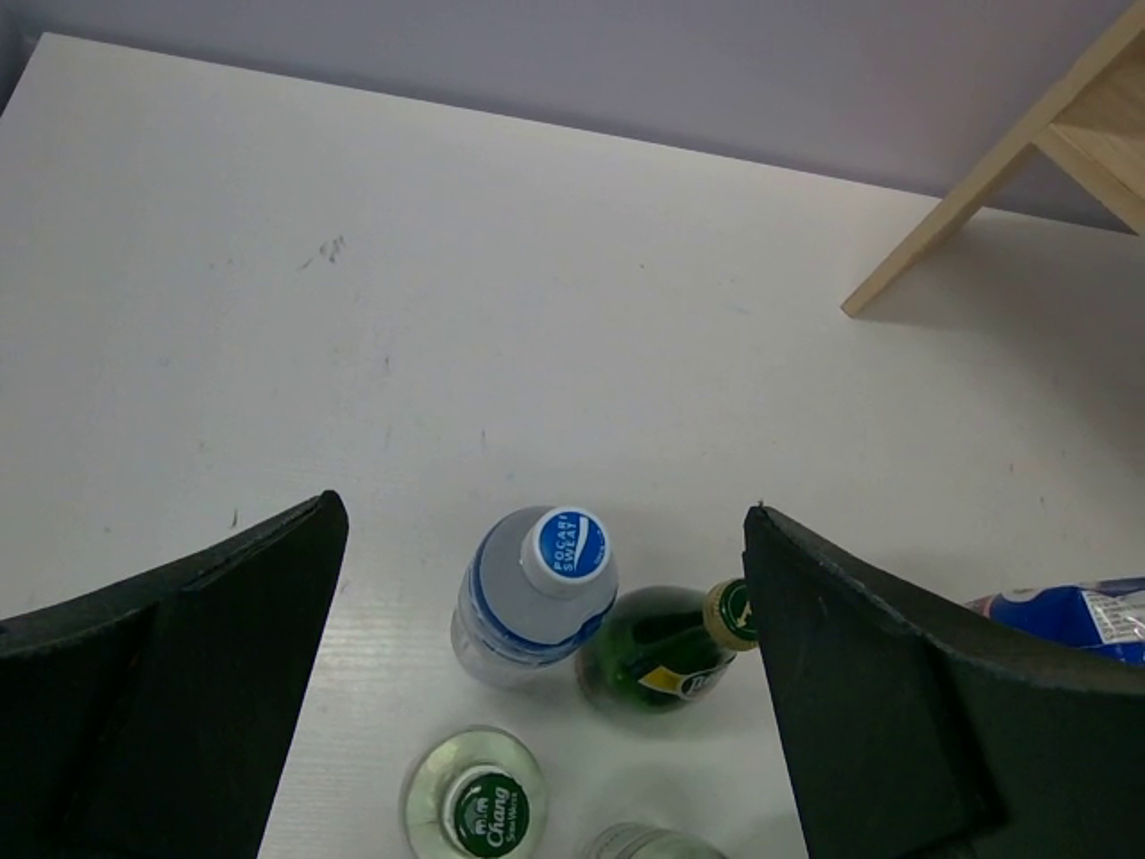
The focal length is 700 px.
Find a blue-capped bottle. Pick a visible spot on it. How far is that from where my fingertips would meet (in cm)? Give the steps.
Where the fingertips would meet: at (542, 517), depth ≈ 14.9 cm
Blue-capped bottle: at (539, 589), depth ≈ 25.7 cm
Forward = object depth - fingertip depth = 25.7 - 14.9 = 10.8 cm
Right of the fingertips ≈ -0.5 cm
Down from the fingertips ≈ 3.9 cm
Distance = √(forward² + right² + down²) = √(10.8² + (-0.5)² + 3.9²) = 11.5 cm
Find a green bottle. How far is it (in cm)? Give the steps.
Pixel: (666, 643)
Opposite edges: (661, 588), (671, 709)
Span in the image = √((671 - 661)² + (709 - 588)²) = 121 px
Physical span ≈ 6.1 cm
Depth = focal length × physical span / span in the image = 700 × 6.1 / 121 = 35.3 cm
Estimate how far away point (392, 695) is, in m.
0.406
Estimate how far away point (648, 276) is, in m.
0.577
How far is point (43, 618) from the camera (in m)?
0.084
